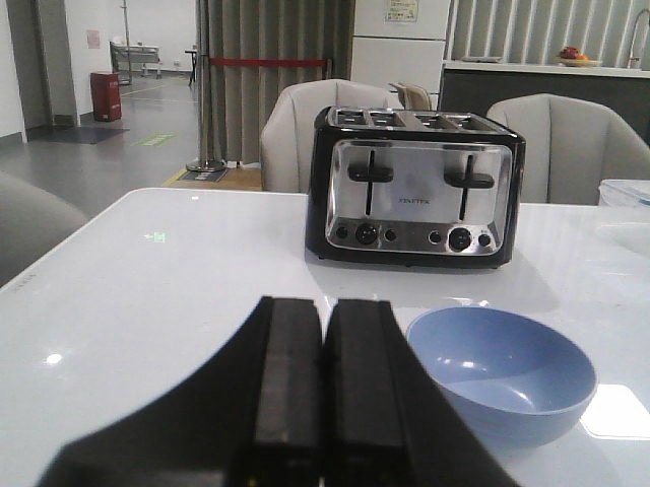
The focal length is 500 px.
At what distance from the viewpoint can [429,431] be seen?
0.07 m

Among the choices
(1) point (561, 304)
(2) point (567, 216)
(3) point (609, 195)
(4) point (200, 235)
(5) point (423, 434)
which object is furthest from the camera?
(2) point (567, 216)

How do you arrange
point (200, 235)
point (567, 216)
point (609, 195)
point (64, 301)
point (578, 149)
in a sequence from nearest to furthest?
point (64, 301), point (200, 235), point (609, 195), point (567, 216), point (578, 149)

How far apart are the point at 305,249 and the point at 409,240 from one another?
0.499 ft

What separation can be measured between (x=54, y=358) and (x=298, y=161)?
1.18 m

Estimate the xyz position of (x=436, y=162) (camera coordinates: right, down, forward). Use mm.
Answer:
(134, -71, 607)

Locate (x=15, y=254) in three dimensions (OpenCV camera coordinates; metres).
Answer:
(-0.419, 0.045, 0.679)

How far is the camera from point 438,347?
1.419 feet

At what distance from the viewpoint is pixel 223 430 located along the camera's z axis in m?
0.07

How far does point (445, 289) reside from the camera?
0.60 meters

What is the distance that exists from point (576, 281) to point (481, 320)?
0.886 feet

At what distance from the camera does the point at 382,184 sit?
61.2 cm

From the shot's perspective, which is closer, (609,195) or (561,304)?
(561,304)

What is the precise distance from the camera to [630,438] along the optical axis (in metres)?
0.38

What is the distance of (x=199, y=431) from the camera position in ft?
0.22

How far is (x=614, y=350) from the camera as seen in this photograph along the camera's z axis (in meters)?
0.49

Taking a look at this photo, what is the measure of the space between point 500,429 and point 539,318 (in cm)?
25.4

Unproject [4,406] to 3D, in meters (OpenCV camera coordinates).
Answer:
(-0.242, 0.140, 0.377)

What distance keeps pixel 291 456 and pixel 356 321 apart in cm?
3.7

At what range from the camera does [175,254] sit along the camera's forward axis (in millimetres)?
663

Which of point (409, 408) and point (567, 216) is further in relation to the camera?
point (567, 216)

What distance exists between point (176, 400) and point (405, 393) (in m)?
0.04

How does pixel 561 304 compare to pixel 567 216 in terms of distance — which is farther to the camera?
pixel 567 216
